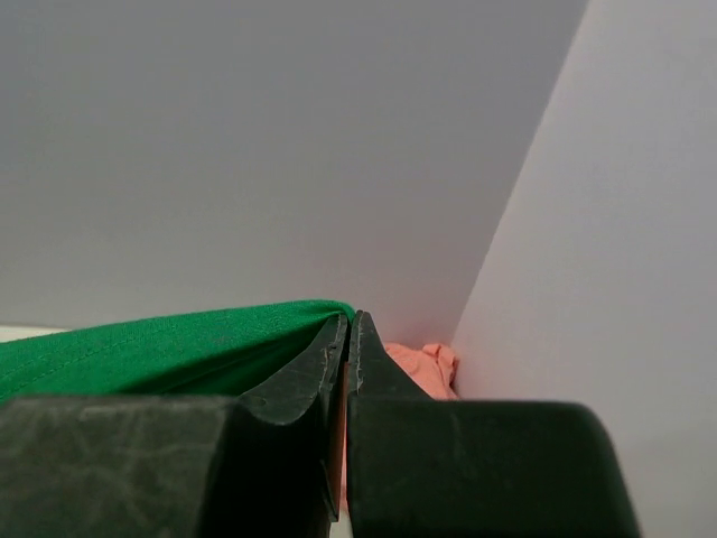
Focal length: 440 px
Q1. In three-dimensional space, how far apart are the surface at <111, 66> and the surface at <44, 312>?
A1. 46.9 cm

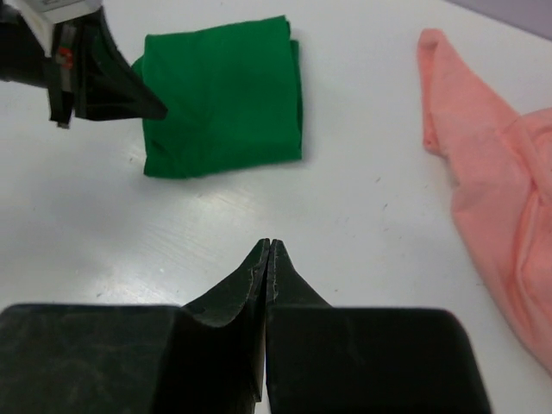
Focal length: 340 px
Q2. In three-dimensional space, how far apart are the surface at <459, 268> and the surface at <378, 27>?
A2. 35.5 cm

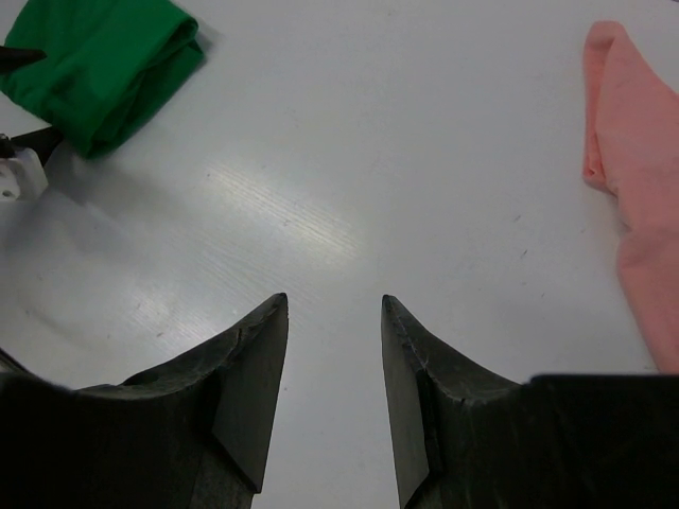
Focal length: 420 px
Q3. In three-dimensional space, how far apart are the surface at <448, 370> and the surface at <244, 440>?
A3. 4.7 cm

